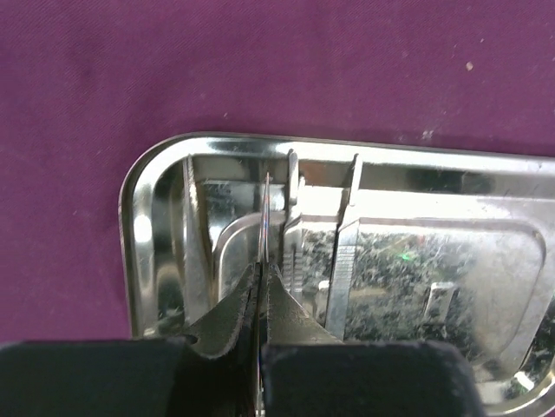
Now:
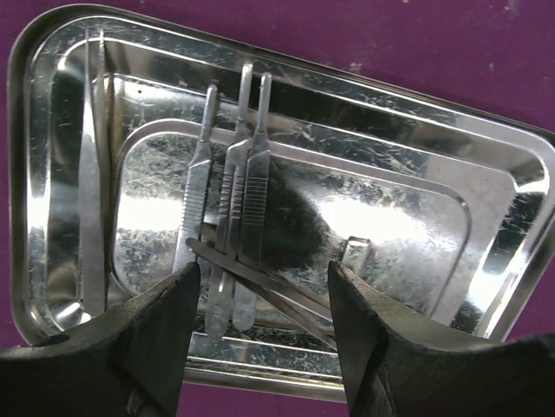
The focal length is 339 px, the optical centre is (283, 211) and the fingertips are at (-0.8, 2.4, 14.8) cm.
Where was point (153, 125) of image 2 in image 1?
[244, 219]
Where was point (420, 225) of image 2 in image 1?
[497, 262]
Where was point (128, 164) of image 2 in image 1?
[225, 258]
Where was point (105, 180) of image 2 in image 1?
[206, 276]
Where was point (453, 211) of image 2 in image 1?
[528, 244]
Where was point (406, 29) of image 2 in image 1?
[472, 92]
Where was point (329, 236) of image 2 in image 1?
[414, 287]
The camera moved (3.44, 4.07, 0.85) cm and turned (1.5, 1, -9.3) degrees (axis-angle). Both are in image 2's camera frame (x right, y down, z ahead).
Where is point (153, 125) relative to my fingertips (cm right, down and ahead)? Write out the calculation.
Match in image 1: (244, 219)
Lens distortion: small
Without the rotation = (244, 219) rotated by (-1.5, -1, 9.3) degrees = (236, 221)
Parallax in y = 221 - 125 = 96 px
Pixels from centre = 221 - 211 = 10 px
Depth = (focal length · move down - pixels from centre · move ahead) / parallax = (339 · 4.07 - 10 · 0.85) / 96 = (1379.73 - 8.5) / 96 = 1371.23 / 96 = 14.3 cm
Right of the camera = (x - centre x) · depth / focal length = (153 - 283) · 14.3 / 339 = -5.5 cm
Down from the camera = (y - centre y) · depth / focal length = (125 - 211) · 14.3 / 339 = -3.6 cm
From the fingertips = (right, down, depth) - fingertips = (-5.5, -3.6, 14.3) - (-0.8, 2.4, 14.8) = (-4.7, -6.0, -0.5) cm
Between the fingers? no
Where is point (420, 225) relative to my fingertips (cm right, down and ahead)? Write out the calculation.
Match in image 1: (497, 262)
Lens distortion: small
Without the rotation = (497, 262) rotated by (-1.5, -1, 9.3) degrees = (478, 304)
Parallax in y = 304 - 225 = 79 px
Pixels from centre = 304 - 211 = 93 px
Depth = (focal length · move down - pixels from centre · move ahead) / parallax = (339 · 4.07 - 93 · 0.85) / 79 = (1379.73 - 79.05) / 79 = 1300.68 / 79 = 16.5 cm
Right of the camera = (x - centre x) · depth / focal length = (420 - 283) · 16.5 / 339 = 6.7 cm
Down from the camera = (y - centre y) · depth / focal length = (225 - 211) · 16.5 / 339 = 0.7 cm
From the fingertips = (right, down, depth) - fingertips = (6.7, 0.7, 16.5) - (-0.8, 2.4, 14.8) = (7.5, -1.7, 1.7) cm
Between the fingers? no
